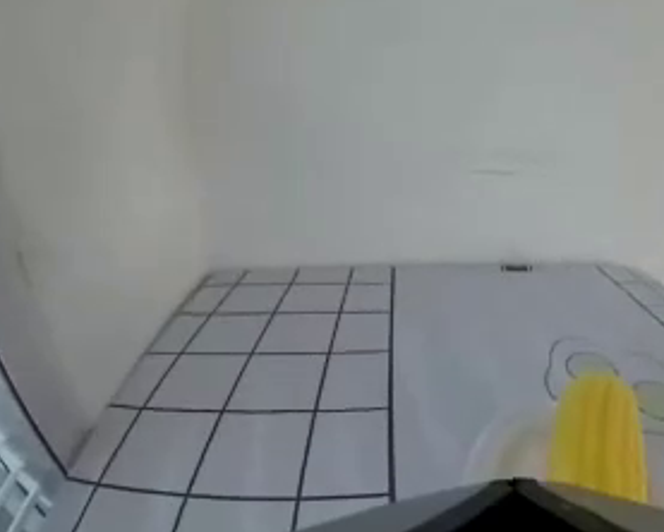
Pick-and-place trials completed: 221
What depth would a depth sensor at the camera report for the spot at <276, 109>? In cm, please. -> 42.9 cm
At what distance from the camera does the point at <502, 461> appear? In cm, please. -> 17.4 cm
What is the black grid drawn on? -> The white flat surface
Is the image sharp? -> No, it's a bit blurry
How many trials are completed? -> 221 pick-and-place trials have been completed.
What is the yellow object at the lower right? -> Looks like a corn cob
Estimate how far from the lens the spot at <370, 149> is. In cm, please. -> 43.2 cm
